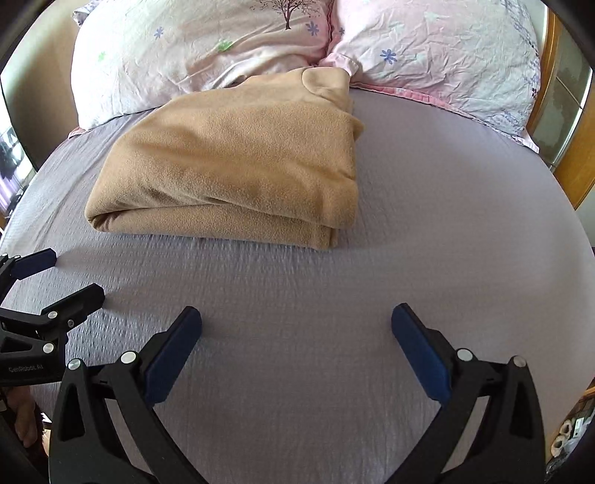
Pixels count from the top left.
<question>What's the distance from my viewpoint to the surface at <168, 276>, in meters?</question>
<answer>The camera is 0.129 meters from the surface at <168, 276>.</answer>
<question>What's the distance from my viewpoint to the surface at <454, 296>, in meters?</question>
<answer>The camera is 0.118 meters from the surface at <454, 296>.</answer>
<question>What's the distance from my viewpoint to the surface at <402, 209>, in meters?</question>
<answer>The camera is 0.156 meters from the surface at <402, 209>.</answer>
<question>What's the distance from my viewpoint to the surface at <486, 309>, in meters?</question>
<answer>The camera is 0.110 meters from the surface at <486, 309>.</answer>
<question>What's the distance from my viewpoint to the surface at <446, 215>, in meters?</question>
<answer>The camera is 0.152 meters from the surface at <446, 215>.</answer>
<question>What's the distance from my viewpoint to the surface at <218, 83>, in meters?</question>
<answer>The camera is 0.282 meters from the surface at <218, 83>.</answer>
